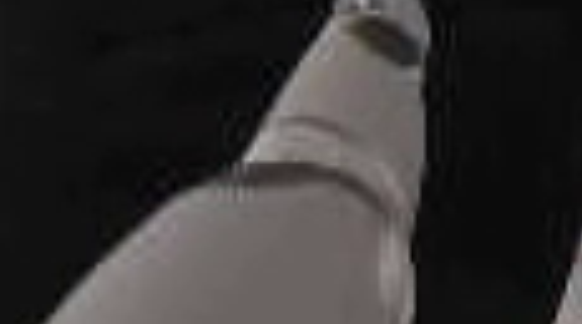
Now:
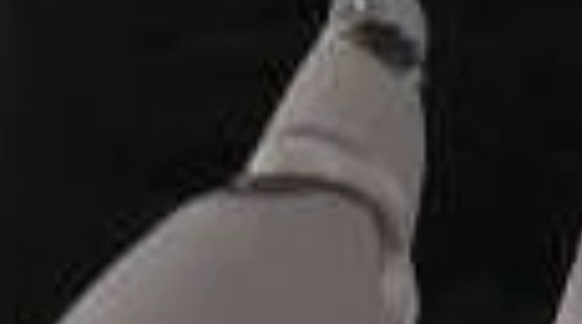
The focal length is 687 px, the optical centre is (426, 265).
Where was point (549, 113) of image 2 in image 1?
[494, 107]
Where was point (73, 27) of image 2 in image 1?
[23, 37]
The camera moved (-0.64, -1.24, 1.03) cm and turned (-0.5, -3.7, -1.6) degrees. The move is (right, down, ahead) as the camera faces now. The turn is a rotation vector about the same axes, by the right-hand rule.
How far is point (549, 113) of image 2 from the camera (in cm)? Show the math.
In image 1: (494, 107)
Lens distortion: too large to triangulate
Depth: about 79.0 cm
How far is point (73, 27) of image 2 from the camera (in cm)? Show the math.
In image 1: (23, 37)
Lens distortion: too large to triangulate
Depth: about 103.3 cm
